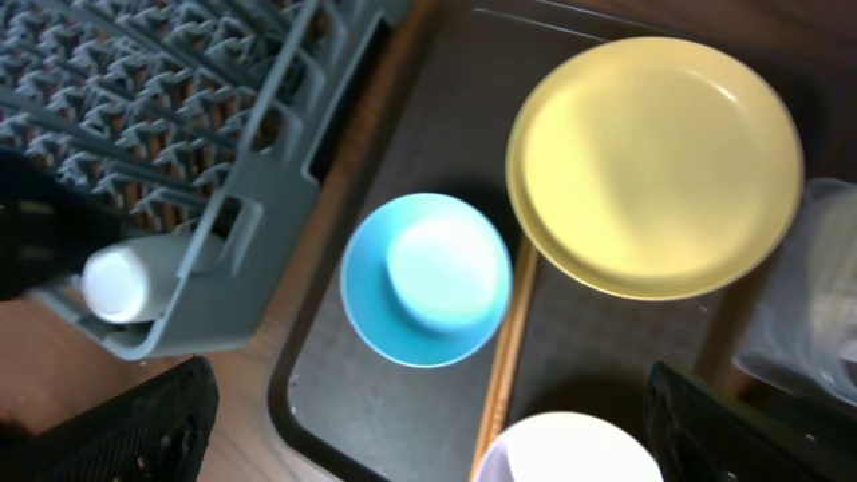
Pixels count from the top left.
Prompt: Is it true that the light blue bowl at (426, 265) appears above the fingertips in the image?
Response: yes

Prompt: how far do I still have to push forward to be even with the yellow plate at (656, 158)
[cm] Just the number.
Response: 23.9

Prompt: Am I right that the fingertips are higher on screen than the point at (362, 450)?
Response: yes

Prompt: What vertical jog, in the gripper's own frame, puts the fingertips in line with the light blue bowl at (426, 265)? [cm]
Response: 8.9 down

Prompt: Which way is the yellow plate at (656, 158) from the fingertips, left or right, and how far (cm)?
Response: 16.7 right

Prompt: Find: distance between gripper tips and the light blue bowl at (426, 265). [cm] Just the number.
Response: 24.6

